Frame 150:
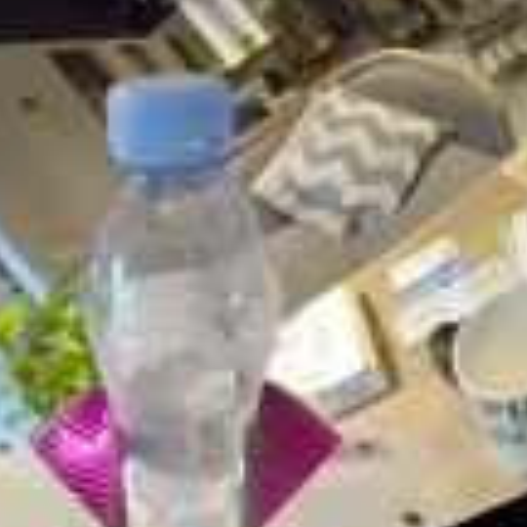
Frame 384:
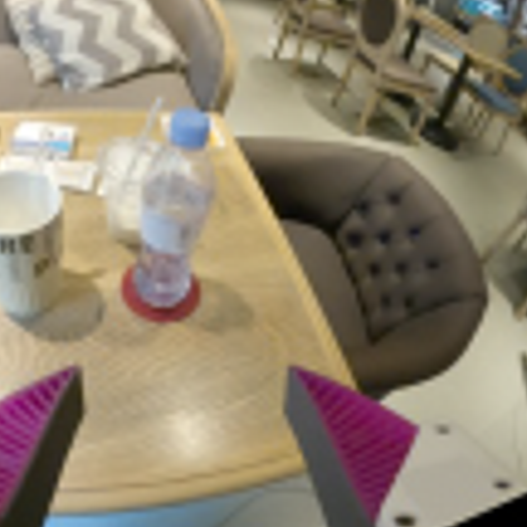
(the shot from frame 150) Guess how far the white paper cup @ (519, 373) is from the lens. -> 0.26 metres
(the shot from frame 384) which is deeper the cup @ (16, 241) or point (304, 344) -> point (304, 344)
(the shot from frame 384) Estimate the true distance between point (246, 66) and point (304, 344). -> 2.80 metres
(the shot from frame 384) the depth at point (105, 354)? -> 0.40 metres
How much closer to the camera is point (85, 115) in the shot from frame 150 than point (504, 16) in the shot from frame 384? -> 2.27 metres
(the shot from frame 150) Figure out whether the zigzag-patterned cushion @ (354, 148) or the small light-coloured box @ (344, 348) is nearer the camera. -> the small light-coloured box
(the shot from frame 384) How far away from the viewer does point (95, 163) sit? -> 0.58 metres
